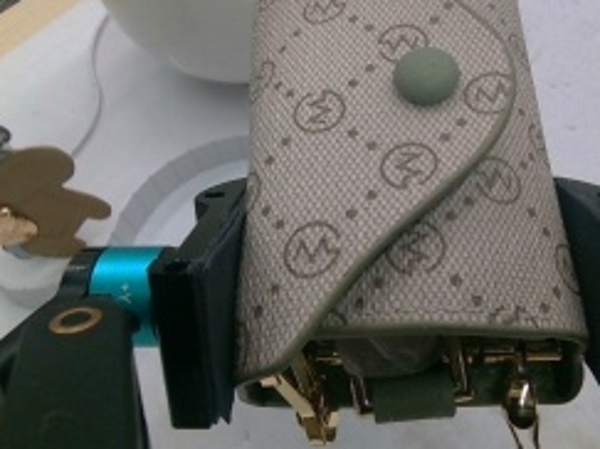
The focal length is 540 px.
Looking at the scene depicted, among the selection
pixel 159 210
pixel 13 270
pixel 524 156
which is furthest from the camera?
pixel 159 210

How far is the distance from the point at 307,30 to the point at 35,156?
12.2 centimetres

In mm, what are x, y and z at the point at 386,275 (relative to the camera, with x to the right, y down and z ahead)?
(12, 7, 74)

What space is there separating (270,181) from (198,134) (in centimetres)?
17.0

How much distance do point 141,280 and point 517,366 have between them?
0.192 feet

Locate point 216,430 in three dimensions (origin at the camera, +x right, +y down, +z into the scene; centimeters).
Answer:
(-2.8, 6.9, 18.6)

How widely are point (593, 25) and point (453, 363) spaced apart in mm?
266

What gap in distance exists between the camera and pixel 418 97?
7.9 cm

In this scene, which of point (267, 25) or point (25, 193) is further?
point (25, 193)

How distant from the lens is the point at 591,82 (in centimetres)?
24.7

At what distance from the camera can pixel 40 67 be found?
31.4 centimetres

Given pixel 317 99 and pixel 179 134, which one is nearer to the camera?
pixel 317 99

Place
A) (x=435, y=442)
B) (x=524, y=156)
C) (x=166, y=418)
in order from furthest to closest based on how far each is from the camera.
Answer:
(x=166, y=418) > (x=435, y=442) > (x=524, y=156)

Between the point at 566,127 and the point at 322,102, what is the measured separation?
194 millimetres

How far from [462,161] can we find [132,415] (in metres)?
0.053

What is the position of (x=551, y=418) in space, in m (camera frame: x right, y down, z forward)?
(0.082, 0.063, 0.168)

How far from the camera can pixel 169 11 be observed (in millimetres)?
205

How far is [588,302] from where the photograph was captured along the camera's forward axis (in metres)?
0.083

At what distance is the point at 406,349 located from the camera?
0.079 m

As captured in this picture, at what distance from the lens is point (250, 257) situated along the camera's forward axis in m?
0.084

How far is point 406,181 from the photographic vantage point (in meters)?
0.075

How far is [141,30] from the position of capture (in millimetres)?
221

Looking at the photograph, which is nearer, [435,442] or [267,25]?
[267,25]
